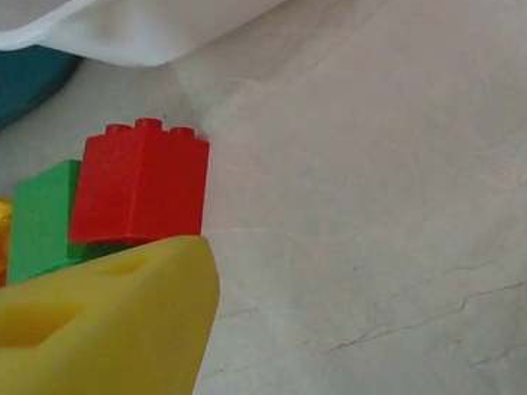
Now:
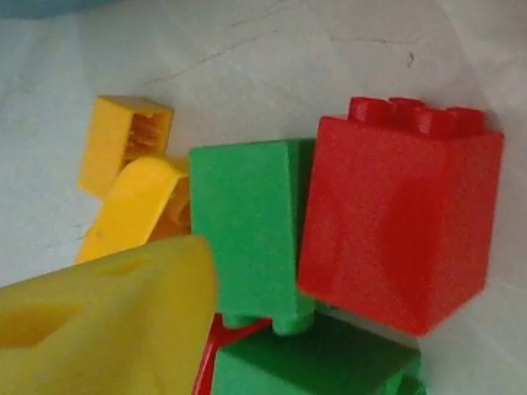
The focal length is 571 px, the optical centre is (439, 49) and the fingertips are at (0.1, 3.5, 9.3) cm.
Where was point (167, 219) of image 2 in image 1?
out of view
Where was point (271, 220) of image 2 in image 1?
[58, 209]
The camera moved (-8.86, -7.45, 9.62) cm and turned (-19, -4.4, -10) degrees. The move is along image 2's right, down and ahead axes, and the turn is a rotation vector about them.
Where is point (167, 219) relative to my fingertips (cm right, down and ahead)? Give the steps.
Same point in image 1: out of view, so can't triangulate
Estimated depth ≈ 14.5 cm
Right of the camera = (x - centre x) · depth / focal length = (167 - 439) · 14.5 / 571 = -6.9 cm
Down from the camera = (y - centre y) · depth / focal length = (219 - 49) · 14.5 / 571 = 4.3 cm
From the fingertips = (right, down, depth) - fingertips = (-6.9, 4.3, 14.5) - (0.1, 3.5, 9.3) = (-7.0, 0.8, 5.2) cm
Between the fingers? no
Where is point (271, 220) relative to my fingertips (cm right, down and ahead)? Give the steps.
Same point in image 1: (58, 209)
Lens distortion: small
Without the rotation = (58, 209) rotated by (19, 4.4, 10) degrees = (120, -46)
Disparity in y = -46 - 220 = -266 px
Pixels from centre = -46 - 49 = -95 px
Depth = (focal length · move down - pixels from centre · move ahead) / disparity = (571 · (-7.45) - (-95) · 9.62) / (-266) = (-4253.95 - (-913.9)) / (-266) = -3340.05 / (-266) = 12.6 cm
Right of the camera = (x - centre x) · depth / focal length = (271 - 439) · 12.6 / 571 = -3.7 cm
Down from the camera = (y - centre y) · depth / focal length = (220 - 49) · 12.6 / 571 = 3.8 cm
From the fingertips = (right, down, depth) - fingertips = (-3.7, 3.8, 12.6) - (0.1, 3.5, 9.3) = (-3.8, 0.3, 3.3) cm
Between the fingers? no
